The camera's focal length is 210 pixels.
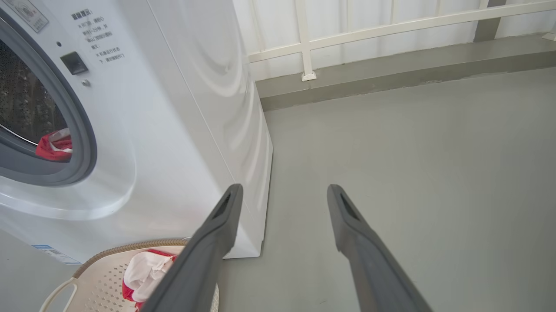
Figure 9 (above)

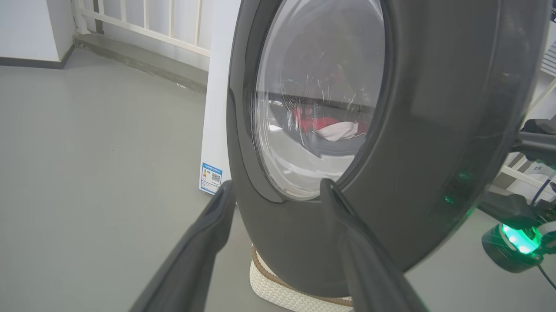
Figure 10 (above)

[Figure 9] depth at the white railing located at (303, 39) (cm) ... 90
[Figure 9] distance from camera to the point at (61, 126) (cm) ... 46
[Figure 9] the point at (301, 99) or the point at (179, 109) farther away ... point at (301, 99)
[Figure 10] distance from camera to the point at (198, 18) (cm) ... 109
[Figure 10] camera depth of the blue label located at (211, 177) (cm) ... 65
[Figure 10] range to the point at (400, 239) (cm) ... 13
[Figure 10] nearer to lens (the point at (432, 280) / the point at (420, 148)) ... point at (420, 148)
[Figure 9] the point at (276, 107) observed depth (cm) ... 101
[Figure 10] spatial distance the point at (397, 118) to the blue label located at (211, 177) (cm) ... 60
